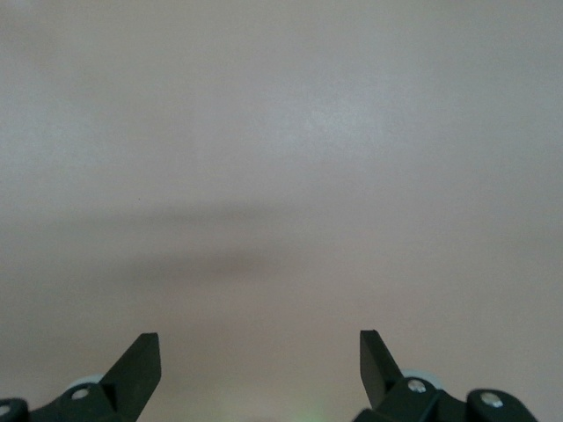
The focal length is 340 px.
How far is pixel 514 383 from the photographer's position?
68.0 centimetres

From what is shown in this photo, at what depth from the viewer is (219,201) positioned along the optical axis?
0.619 m

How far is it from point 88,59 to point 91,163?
17.7 cm

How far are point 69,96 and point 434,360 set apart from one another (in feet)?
2.764

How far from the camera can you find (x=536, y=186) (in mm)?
623

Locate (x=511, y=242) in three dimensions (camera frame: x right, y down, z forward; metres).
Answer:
(0.431, 0.056, 0.638)

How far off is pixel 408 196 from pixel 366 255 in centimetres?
13.3

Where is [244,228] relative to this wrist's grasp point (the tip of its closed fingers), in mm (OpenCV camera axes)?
(-60, -31, 463)

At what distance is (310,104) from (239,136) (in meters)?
0.136

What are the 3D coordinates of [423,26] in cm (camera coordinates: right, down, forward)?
(24.1, -32.0, 58.1)

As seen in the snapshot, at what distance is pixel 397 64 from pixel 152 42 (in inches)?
16.68

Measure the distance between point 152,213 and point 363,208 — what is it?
38.6 cm

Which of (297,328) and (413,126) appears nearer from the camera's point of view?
(413,126)

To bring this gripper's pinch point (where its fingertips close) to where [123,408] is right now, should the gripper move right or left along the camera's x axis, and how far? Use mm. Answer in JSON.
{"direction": "left", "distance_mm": 47}

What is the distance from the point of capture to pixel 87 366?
65.7 centimetres

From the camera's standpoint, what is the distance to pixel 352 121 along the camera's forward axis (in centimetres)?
60.2

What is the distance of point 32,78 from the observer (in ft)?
1.915

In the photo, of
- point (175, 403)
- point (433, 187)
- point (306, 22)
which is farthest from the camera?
point (175, 403)

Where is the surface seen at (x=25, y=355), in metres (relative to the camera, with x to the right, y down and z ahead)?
(-0.498, 0.277, 0.651)

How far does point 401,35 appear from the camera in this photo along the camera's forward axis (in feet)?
1.911

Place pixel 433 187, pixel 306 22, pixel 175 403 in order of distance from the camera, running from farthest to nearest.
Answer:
pixel 175 403
pixel 433 187
pixel 306 22

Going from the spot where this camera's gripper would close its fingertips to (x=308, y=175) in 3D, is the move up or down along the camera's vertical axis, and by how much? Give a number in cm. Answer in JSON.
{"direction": "up", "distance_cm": 12.6}

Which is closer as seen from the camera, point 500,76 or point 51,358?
point 500,76

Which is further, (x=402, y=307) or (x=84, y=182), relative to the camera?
(x=402, y=307)

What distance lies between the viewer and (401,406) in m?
0.096

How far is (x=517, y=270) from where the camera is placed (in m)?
0.646

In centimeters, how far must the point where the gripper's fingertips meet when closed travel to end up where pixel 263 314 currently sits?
50.8
